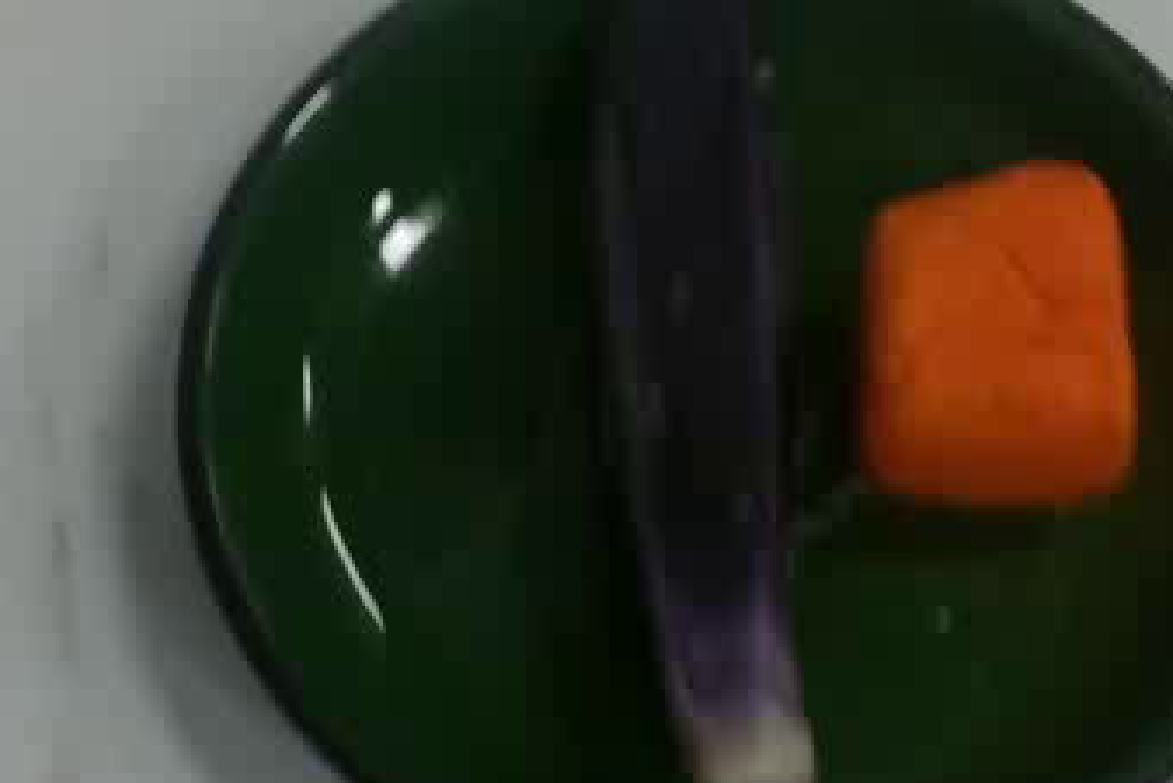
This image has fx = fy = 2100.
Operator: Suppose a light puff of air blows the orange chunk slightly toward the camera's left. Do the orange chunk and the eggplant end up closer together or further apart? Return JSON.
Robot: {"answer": "closer together"}
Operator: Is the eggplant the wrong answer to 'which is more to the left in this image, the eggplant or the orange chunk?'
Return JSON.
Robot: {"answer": "no"}
